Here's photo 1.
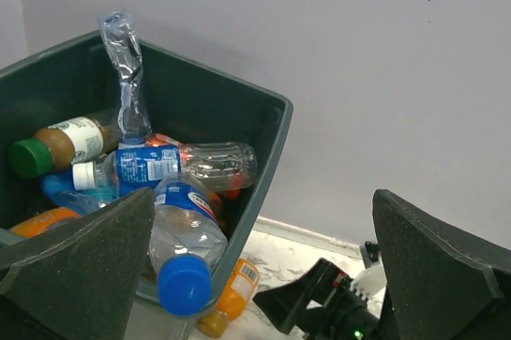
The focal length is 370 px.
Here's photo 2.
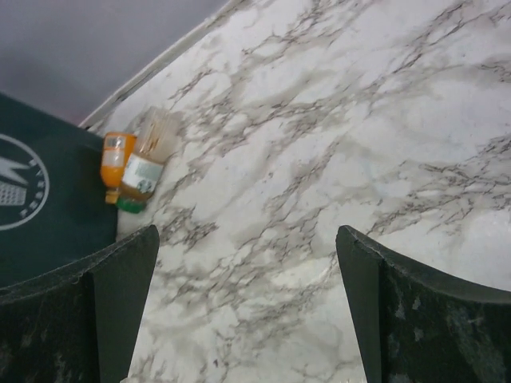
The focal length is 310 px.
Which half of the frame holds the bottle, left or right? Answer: left
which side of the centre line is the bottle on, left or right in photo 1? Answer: left
